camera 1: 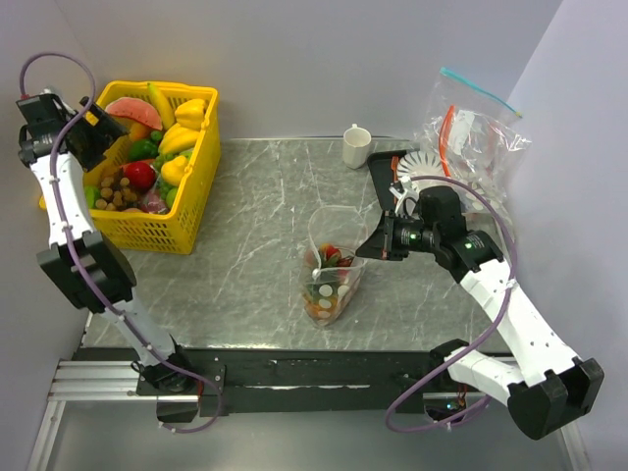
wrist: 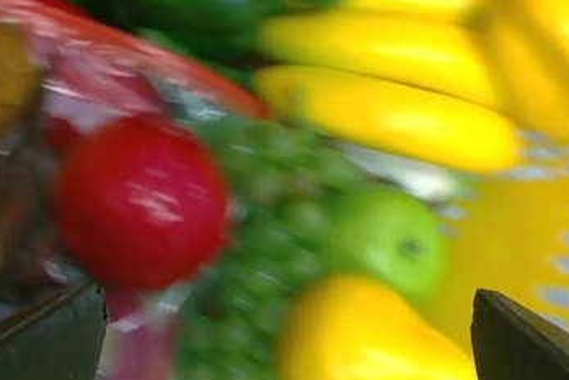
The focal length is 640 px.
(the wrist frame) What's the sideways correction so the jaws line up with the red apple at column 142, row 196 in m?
left 0.061 m
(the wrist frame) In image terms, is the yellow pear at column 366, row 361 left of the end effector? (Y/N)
N
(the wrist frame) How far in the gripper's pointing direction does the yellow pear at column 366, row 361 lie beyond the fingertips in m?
0.043 m
